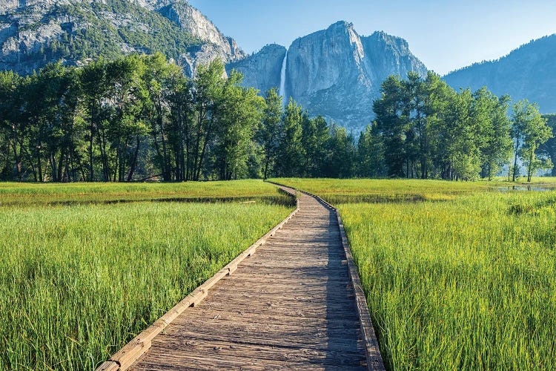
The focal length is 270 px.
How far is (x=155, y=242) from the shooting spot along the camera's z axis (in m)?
7.29

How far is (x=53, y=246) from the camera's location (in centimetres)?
710

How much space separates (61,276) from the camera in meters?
5.12

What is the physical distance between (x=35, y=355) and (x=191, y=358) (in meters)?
1.61

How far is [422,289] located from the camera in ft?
13.3

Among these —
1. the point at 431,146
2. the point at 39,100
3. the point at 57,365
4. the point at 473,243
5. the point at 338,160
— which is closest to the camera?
the point at 57,365

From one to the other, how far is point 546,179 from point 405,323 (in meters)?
88.6

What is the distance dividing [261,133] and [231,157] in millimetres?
14323

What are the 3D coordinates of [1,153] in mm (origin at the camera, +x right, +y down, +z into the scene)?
(-53964, -6302, 53406)

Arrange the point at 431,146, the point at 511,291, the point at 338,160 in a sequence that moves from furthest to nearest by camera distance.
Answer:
the point at 338,160, the point at 431,146, the point at 511,291

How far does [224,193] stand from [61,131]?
34.7m

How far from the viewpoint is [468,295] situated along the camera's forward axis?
3.80 meters

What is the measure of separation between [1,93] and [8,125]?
207 inches

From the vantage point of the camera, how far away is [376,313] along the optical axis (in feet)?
12.1

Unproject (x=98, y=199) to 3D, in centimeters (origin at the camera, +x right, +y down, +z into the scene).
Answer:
(-1589, 122, 2425)

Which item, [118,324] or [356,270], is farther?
[356,270]

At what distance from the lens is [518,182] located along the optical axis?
54625mm

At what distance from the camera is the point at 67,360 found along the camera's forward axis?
2.62m

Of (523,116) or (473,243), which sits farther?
(523,116)

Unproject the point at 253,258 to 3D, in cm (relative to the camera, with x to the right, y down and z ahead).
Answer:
(-59, 179, 669)

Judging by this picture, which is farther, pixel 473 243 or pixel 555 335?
pixel 473 243

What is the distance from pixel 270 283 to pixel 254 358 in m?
2.29

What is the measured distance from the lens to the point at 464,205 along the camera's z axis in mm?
15477
